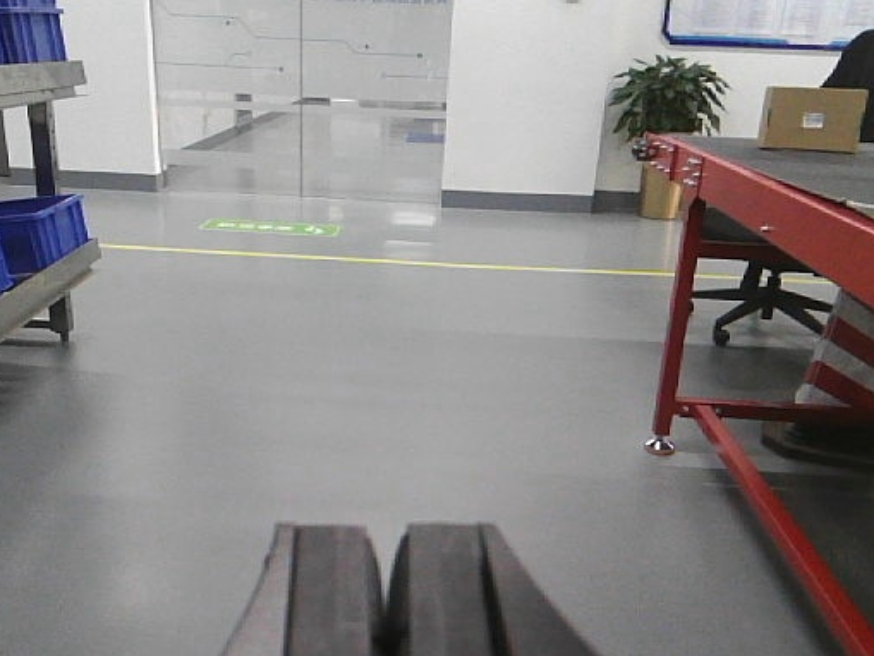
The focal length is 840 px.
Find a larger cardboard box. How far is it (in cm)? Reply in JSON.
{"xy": [804, 117], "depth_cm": 218.0}
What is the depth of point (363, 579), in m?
0.104
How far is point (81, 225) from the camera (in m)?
2.595
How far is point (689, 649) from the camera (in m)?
1.526
